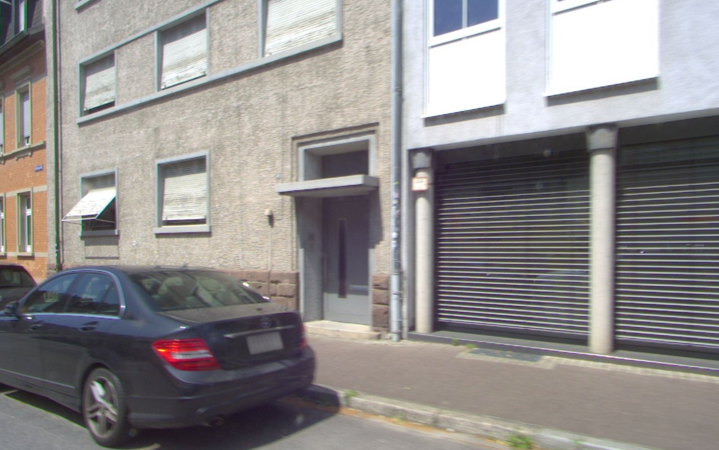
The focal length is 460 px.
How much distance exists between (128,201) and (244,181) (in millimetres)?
4247

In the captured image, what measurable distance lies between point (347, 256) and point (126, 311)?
4850 millimetres

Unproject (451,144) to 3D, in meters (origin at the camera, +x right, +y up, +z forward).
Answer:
(1.35, 1.12, 6.77)

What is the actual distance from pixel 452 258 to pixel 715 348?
11.3 feet

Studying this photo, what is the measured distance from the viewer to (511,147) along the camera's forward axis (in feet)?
21.4

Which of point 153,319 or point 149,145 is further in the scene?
point 149,145

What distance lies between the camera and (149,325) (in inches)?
138

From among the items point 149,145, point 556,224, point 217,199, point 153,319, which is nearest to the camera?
point 153,319

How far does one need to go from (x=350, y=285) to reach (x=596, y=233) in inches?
163

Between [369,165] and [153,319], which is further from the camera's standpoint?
[369,165]

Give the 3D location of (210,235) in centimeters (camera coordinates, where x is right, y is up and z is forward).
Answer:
(-313, -22, 974)

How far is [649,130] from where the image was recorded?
18.2 feet

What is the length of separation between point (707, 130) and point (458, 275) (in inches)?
140

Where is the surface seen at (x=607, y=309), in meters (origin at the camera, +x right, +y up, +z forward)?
(3.03, -0.99, 5.47)

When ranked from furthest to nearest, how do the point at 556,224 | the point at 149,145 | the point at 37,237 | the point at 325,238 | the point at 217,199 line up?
1. the point at 37,237
2. the point at 149,145
3. the point at 217,199
4. the point at 325,238
5. the point at 556,224

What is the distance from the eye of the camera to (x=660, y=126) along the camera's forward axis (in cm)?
548

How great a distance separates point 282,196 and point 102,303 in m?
4.71

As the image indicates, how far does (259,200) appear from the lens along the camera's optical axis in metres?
8.93

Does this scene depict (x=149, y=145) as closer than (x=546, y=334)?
No

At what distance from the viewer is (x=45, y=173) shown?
14.4 m

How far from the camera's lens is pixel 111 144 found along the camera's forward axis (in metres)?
12.2

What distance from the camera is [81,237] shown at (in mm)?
12980

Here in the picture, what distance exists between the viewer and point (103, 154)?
40.6 ft
